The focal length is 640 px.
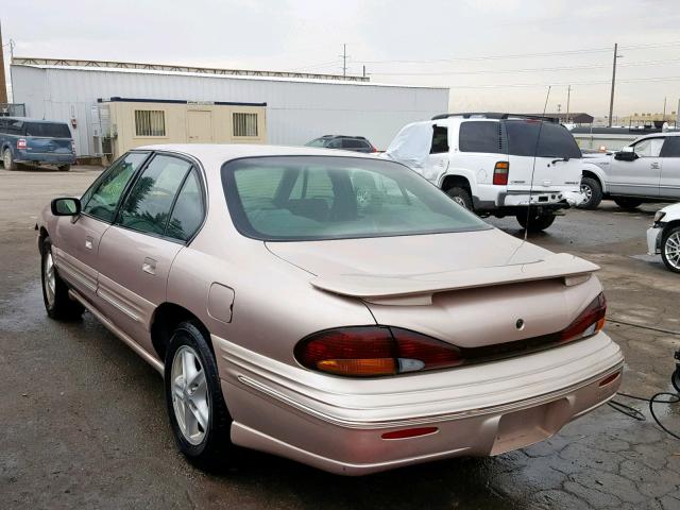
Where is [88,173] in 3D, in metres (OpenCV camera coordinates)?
(-9.16, -2.96, 23.48)

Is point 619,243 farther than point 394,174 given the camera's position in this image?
Yes

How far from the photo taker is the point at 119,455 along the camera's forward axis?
317cm

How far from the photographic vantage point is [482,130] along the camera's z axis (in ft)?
33.8

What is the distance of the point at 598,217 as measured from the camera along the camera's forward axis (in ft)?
45.7

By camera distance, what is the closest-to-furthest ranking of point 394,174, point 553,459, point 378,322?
point 378,322 < point 553,459 < point 394,174

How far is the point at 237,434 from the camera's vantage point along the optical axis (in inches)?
105

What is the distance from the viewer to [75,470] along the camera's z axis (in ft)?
9.89

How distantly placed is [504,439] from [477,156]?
816 cm

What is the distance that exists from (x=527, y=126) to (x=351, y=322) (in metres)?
8.61

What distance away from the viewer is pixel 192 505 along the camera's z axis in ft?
9.02

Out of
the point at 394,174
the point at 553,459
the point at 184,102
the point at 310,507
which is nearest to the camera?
the point at 310,507

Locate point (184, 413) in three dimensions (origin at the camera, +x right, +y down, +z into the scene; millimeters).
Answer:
(-754, 770, 3121)

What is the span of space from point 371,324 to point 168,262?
4.30ft

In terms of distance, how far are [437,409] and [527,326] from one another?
56 centimetres

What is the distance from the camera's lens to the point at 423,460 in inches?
90.6

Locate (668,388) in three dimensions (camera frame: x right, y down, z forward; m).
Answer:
(2.13, 0.87, 4.18)

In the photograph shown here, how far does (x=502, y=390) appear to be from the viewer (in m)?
2.41

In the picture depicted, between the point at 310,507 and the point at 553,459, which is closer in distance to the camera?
the point at 310,507

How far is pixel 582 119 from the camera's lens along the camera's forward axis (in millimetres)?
56844

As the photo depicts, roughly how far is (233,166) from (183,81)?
29841 millimetres

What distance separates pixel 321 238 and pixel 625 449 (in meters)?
1.95

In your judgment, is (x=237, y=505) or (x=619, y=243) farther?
(x=619, y=243)
